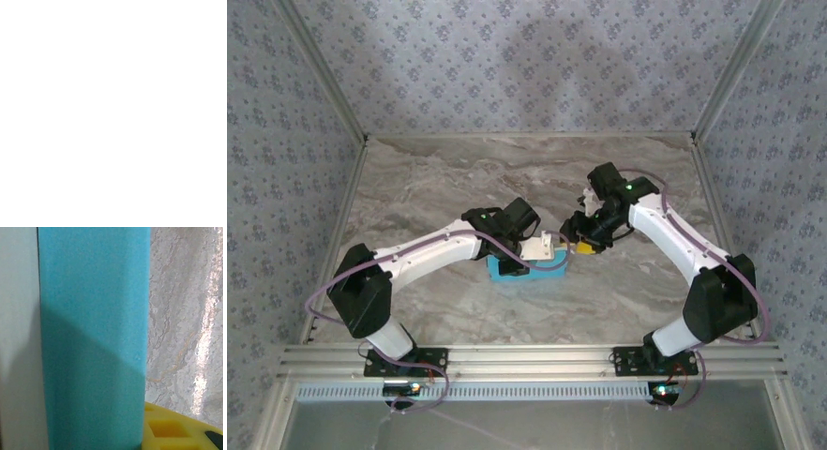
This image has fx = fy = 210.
- how about the box at pixel column 94, row 335, up or down from the tool axis in the gripper cam?
- up
